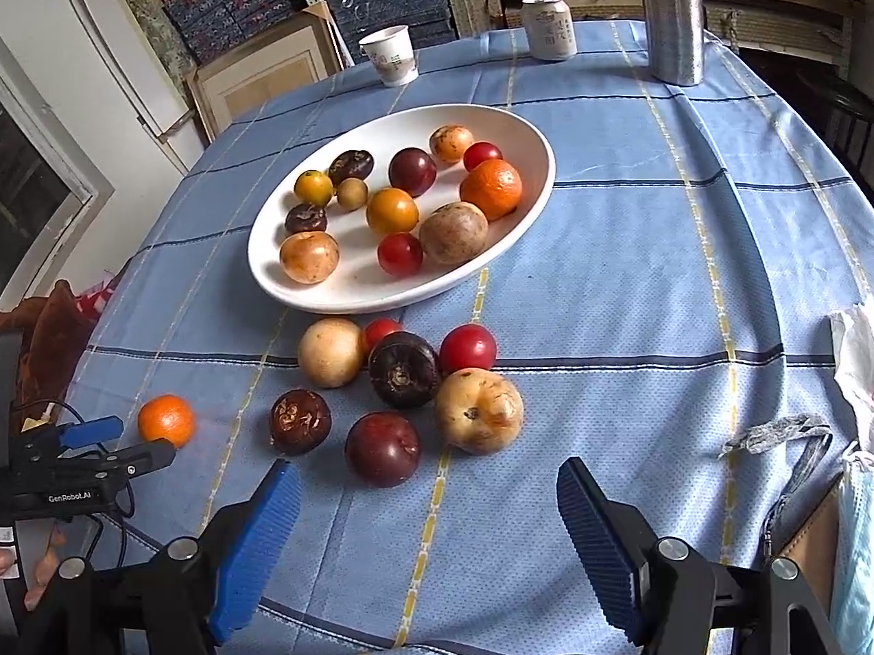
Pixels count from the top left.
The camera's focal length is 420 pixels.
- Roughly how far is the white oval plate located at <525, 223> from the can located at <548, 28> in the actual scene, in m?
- roughly 0.378 m
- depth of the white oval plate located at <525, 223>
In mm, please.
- roughly 246 mm
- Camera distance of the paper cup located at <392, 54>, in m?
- roughly 0.479 m
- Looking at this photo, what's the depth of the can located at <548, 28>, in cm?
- roughly 40.1 cm
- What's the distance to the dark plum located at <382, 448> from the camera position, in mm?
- roughly 200 mm
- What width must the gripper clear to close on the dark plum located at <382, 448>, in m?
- roughly 0.037 m
